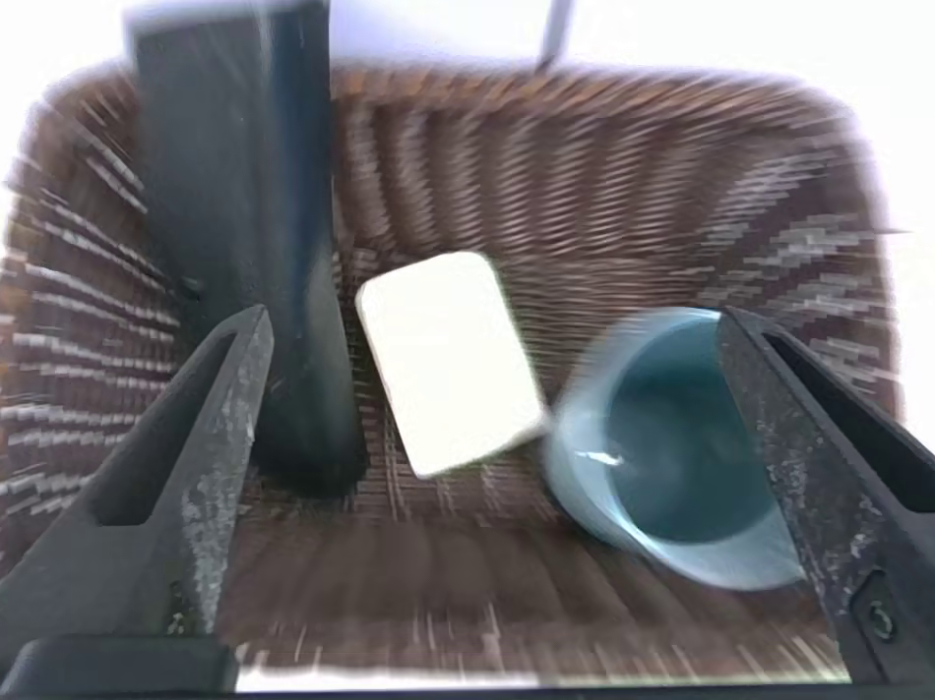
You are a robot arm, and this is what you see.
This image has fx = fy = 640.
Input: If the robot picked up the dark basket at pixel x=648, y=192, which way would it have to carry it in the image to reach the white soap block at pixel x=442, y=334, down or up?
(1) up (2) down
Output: (2)
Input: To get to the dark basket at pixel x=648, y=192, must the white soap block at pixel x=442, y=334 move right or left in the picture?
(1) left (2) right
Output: (2)
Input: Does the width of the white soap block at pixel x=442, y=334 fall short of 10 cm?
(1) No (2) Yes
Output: (2)
